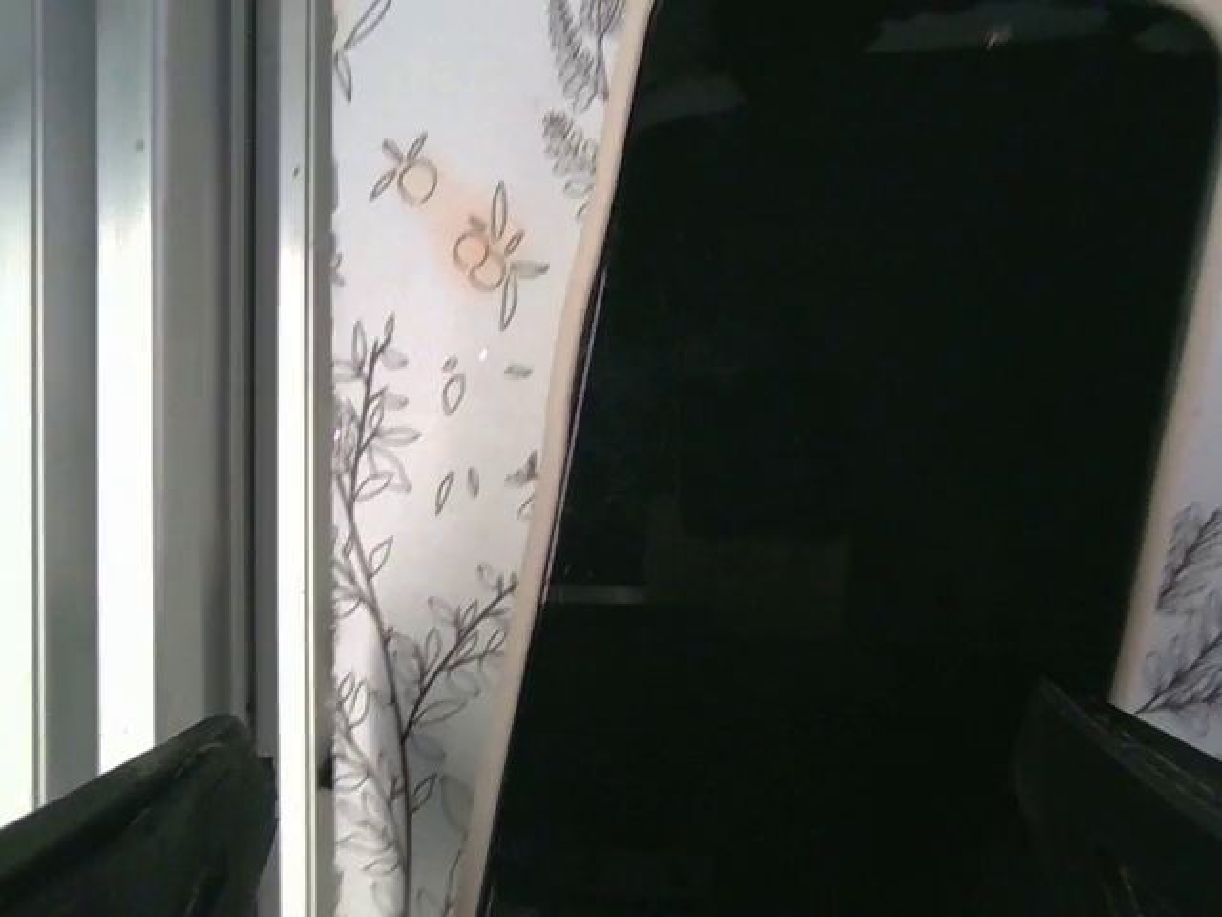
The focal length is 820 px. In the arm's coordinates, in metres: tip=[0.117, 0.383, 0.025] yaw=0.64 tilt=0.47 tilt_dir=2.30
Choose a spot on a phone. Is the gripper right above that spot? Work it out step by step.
Phone: pixel (913, 201)
Going straight down, the gripper lands at: (668, 721)
Gap right in the image: about 0.033 m
Gap up in the image: about 0.068 m
Image right, in the arm's axes = (cos(yaw), sin(yaw)) = (cos(0.64), sin(0.64)) = (0.802, 0.597)
Image up, in the arm's axes = (-sin(yaw), cos(yaw)) = (-0.597, 0.802)
Move = gap right * image right + gap up * image up = 0.033 * (0.802, 0.597) + 0.068 * (-0.597, 0.802) = (-0.014, 0.074) m
New position = tip + move = (0.117, 0.383) + (-0.014, 0.074) = (0.103, 0.457) m
Length of the move = sqrt((-0.014)^2 + 0.074^2) = 0.075 m
Lined up (within 0.02 m)? 0.075 >= 0.02, so no
